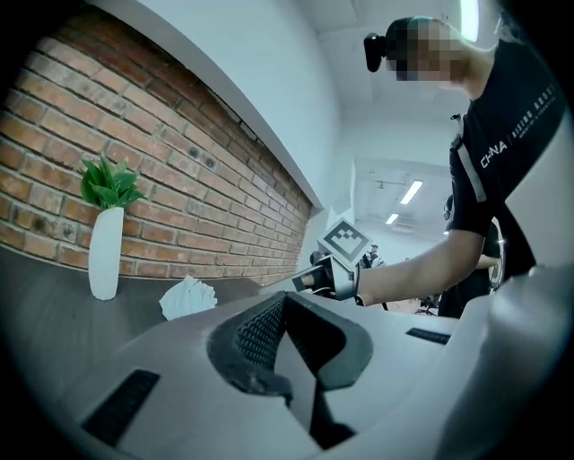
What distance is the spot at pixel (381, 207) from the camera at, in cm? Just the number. 423.3
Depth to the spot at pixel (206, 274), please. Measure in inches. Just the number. 19.7
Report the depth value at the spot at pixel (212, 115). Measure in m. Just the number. 0.386
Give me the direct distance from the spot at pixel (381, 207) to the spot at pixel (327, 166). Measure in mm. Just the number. 4226
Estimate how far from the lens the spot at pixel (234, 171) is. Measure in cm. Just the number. 54.2
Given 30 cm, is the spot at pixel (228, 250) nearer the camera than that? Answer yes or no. No
